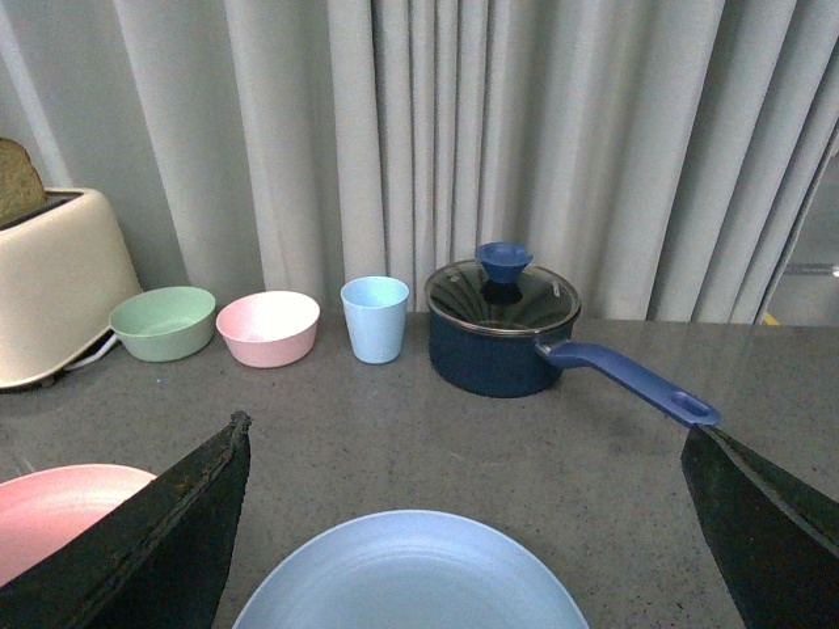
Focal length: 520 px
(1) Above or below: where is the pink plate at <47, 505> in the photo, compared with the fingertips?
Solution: below
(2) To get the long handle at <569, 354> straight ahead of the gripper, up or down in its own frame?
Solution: down
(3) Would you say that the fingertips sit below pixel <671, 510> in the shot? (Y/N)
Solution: N
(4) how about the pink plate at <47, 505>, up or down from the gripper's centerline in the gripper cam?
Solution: down
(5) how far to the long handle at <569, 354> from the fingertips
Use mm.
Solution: 394
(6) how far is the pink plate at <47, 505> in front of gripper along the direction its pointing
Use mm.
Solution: 195
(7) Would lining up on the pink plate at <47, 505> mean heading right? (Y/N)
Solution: N
